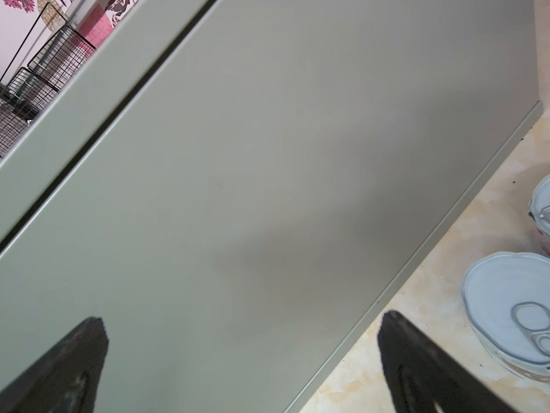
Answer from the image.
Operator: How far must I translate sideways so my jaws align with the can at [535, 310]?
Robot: Right by 21.1 centimeters.
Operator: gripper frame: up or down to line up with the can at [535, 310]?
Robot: Down.
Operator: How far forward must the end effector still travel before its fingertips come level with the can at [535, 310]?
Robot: 7.3 centimeters.
